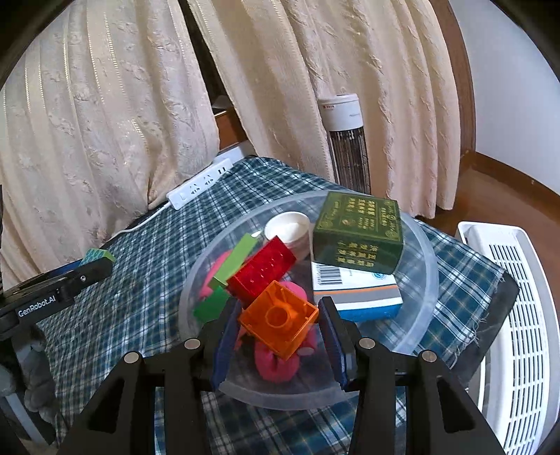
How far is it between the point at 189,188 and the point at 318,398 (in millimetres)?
503

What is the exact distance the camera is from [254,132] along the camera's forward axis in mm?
549

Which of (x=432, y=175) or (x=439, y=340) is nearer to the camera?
(x=439, y=340)

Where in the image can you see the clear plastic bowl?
(425, 277)

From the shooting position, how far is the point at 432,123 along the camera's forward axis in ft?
2.386

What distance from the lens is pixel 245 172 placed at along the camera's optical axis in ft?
1.649

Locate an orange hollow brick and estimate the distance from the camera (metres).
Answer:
[280, 320], 0.112 metres

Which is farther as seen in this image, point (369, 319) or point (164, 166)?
point (164, 166)

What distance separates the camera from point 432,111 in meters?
0.688

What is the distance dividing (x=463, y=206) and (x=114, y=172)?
1864 mm

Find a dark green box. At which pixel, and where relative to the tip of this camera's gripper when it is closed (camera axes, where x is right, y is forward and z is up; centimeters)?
[359, 231], offset (5.3, 1.4, 4.7)

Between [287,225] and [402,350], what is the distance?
0.173m

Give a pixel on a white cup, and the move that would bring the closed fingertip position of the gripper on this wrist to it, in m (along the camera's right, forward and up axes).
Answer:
(289, 228), offset (0.007, 0.104, 0.057)

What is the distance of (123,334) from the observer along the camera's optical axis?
0.704ft

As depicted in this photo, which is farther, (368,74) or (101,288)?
(368,74)

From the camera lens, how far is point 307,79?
0.399 metres

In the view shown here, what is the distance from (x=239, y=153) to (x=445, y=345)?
66.0 centimetres

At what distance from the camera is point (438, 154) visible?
2.940 ft

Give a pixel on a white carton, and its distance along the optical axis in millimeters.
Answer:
(357, 291), 144 millimeters

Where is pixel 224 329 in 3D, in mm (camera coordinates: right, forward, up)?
(-26, 91, -38)

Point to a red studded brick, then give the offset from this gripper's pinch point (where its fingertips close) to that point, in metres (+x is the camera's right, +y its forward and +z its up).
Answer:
[263, 270], offset (-0.017, 0.057, 0.016)

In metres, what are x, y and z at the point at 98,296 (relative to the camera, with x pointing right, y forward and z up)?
(-0.367, 0.309, -0.101)

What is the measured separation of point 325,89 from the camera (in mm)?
510
